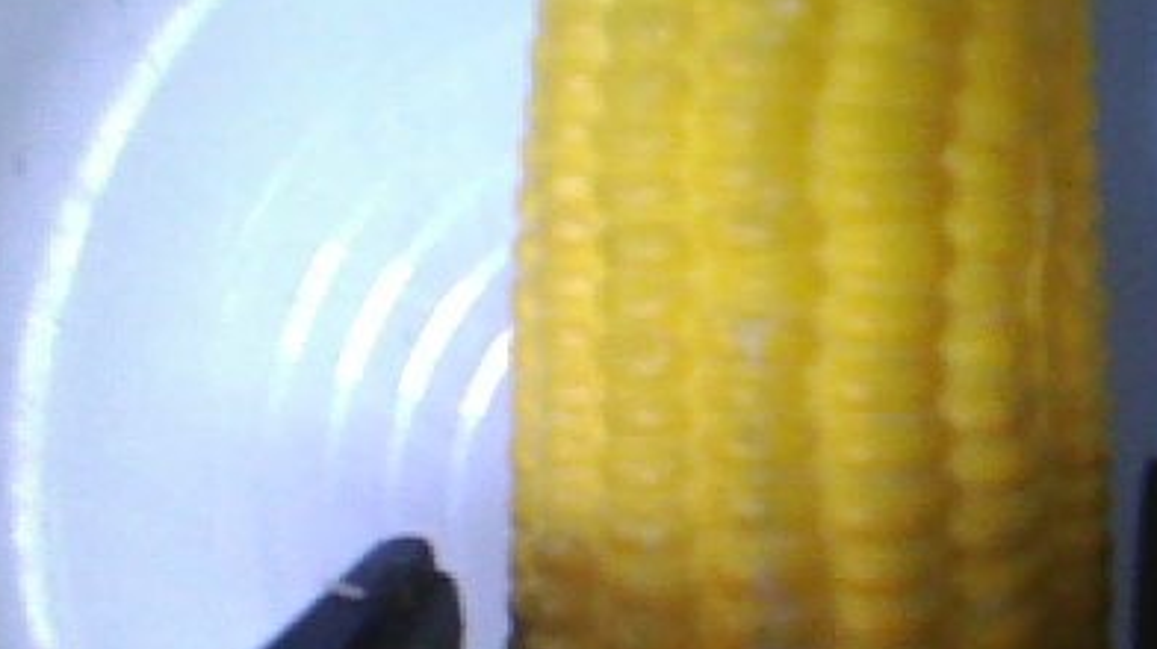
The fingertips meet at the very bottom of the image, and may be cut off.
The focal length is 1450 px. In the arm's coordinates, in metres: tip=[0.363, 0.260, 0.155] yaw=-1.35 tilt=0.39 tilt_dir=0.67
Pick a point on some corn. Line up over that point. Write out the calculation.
Corn: at (810, 535)
Going straight down, the gripper lands at: (815, 635)
Gap right in the image ≈ 0.004 m
Gap up in the image ≈ 0.012 m
Image right, in the arm's axes = (cos(yaw), sin(yaw)) = (cos(-1.35), sin(-1.35)) = (0.219, -0.976)
Image up, in the arm's axes = (-sin(yaw), cos(yaw)) = (0.976, 0.219)
Move = gap right · image right + gap up · image up = 0.004 · (0.219, -0.976) + 0.012 · (0.976, 0.219) = (0.013, -0.001) m
Target = tip + move = (0.363, 0.260) + (0.013, -0.001) = (0.376, 0.259) m
Length of the move = √(0.013² + (-0.001)²) = 0.013 m
Lined up before the move (within 0.02 m)? 0.013 < 0.02, so yes
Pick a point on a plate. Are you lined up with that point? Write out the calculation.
Plate: at (181, 122)
Going straight down, the gripper lands at: (815, 635)
Gap right in the image ≈ -0.069 m
Gap up in the image ≈ 0.045 m
Image right, in the arm's axes = (cos(yaw), sin(yaw)) = (cos(-1.35), sin(-1.35)) = (0.219, -0.976)
Image up, in the arm's axes = (-sin(yaw), cos(yaw)) = (0.976, 0.219)
Move = gap right · image right + gap up · image up = -0.069 · (0.219, -0.976) + 0.045 · (0.976, 0.219) = (0.029, 0.077) m
Target = tip + move = (0.363, 0.260) + (0.029, 0.077) = (0.392, 0.337) m
Length of the move = √(0.029² + 0.077²) = 0.082 m
Lined up (within 0.02 m)? 0.082 ≥ 0.02, so no
